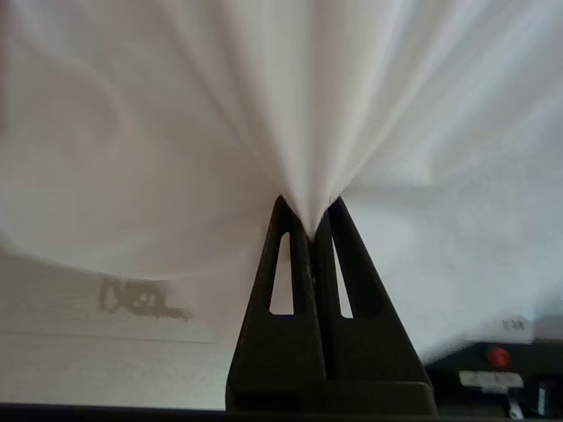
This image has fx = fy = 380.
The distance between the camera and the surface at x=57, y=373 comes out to 30 inches.
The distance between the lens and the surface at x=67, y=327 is 29 inches.
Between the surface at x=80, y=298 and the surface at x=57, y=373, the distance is 6 inches.
